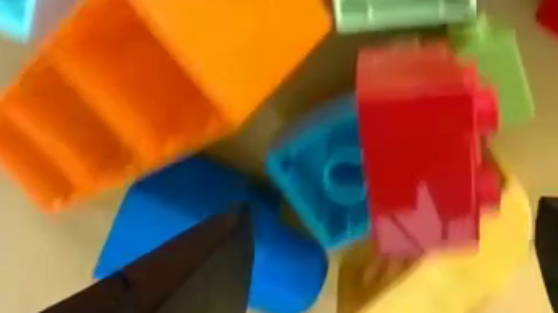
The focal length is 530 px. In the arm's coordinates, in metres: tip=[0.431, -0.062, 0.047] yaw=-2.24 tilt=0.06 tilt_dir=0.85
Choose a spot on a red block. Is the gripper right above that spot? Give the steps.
Red block: pixel (420, 150)
Where the gripper would land: (408, 229)
Gap right in the image ~ 0.001 m
Gap up in the image ~ 0.021 m
Image right, in the arm's axes = (cos(yaw), sin(yaw)) = (cos(-2.24), sin(-2.24)) = (-0.620, -0.784)
Image up, in the arm's axes = (-sin(yaw), cos(yaw)) = (0.784, -0.620)
Move = gap right * image right + gap up * image up = 0.001 * (-0.620, -0.784) + 0.021 * (0.784, -0.620) = (0.016, -0.014) m
Target = tip + move = (0.431, -0.062) + (0.016, -0.014) = (0.447, -0.076) m
Distance to move = sqrt(0.016**2 + (-0.014)**2) = 0.021 m
Lined up (within 0.02 m)? 0.021 >= 0.02, so no
